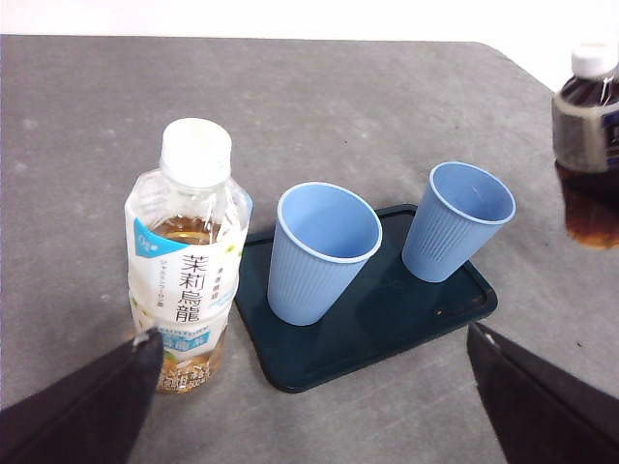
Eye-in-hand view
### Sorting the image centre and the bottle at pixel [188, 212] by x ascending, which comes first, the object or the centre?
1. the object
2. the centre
1

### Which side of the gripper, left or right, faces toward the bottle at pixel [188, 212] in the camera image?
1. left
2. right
1

